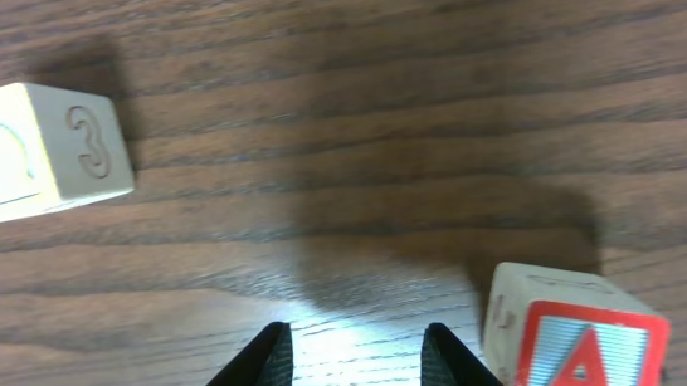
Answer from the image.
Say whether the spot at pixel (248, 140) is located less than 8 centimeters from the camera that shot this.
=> No
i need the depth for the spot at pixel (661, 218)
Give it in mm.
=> 109 millimeters
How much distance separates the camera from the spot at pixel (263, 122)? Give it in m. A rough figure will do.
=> 0.12 meters
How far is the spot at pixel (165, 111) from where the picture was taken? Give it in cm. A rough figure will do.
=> 13 centimeters
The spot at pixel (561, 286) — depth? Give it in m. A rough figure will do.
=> 0.10 meters
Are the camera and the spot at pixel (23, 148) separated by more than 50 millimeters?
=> Yes
